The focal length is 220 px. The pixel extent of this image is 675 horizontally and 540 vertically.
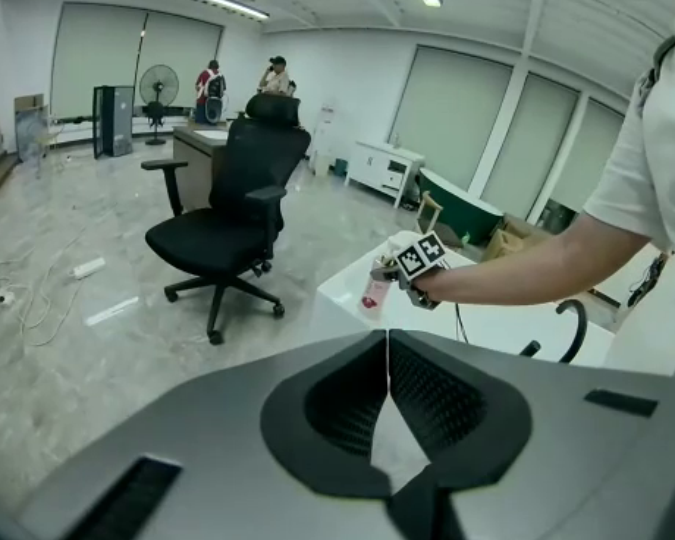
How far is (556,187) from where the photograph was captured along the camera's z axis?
6.295 ft

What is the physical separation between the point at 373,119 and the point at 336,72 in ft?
4.02

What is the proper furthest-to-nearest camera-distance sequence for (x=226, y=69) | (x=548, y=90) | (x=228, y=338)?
(x=226, y=69) → (x=548, y=90) → (x=228, y=338)

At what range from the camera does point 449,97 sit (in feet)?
7.54

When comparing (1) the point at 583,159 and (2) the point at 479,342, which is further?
(1) the point at 583,159

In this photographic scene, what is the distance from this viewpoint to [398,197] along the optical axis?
291.2 cm

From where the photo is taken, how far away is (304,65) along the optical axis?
10.852 ft

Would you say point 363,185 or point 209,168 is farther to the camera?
point 363,185

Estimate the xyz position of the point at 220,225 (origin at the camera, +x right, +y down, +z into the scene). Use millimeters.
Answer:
(-579, -201, 1057)

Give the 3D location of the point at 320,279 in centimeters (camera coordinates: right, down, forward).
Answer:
(-11.8, 6.7, 157.9)

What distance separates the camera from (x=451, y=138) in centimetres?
256.8

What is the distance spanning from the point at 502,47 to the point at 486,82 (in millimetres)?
574

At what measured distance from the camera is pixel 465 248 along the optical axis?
2.28 m

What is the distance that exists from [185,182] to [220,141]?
51.7 cm

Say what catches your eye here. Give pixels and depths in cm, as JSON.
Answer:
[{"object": "black office chair", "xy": [222, 226], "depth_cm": 104.8}]

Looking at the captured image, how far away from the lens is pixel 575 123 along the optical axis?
4.530 feet

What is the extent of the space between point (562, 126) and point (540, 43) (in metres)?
1.18

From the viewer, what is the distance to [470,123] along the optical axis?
2.31 metres
